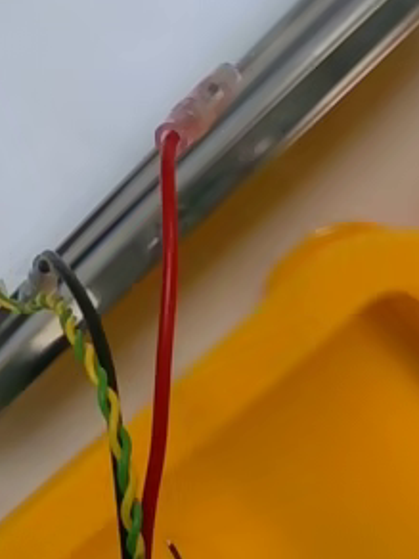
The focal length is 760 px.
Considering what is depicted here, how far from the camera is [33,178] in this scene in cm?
23.3

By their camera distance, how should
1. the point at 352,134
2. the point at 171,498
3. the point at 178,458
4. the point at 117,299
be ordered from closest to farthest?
the point at 178,458, the point at 117,299, the point at 352,134, the point at 171,498

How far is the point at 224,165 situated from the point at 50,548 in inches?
4.28

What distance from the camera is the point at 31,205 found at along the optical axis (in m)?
0.235

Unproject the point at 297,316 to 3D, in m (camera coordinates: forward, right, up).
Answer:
(0.173, 0.020, -0.009)

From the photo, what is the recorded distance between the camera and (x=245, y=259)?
0.238m

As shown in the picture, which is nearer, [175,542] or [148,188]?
[148,188]

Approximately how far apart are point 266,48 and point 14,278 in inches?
4.10

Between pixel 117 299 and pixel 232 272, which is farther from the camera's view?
pixel 232 272

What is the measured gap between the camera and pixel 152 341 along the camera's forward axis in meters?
0.245

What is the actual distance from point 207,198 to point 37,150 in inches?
2.47

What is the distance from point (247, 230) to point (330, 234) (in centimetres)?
2.5

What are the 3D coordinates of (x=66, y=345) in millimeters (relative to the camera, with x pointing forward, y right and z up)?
(214, -41, -19)

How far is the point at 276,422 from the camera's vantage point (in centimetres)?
24.7

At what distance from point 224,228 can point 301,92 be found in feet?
0.181

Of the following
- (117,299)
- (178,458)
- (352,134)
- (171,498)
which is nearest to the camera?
(178,458)

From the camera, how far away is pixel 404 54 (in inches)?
8.90

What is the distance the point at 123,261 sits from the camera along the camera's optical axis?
208 mm

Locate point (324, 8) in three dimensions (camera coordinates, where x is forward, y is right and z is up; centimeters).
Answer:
(21.5, 3.1, 7.5)

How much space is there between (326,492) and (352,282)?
0.349 ft

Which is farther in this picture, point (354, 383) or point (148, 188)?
point (354, 383)

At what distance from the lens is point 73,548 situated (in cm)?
18.7

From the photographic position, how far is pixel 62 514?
0.608 ft
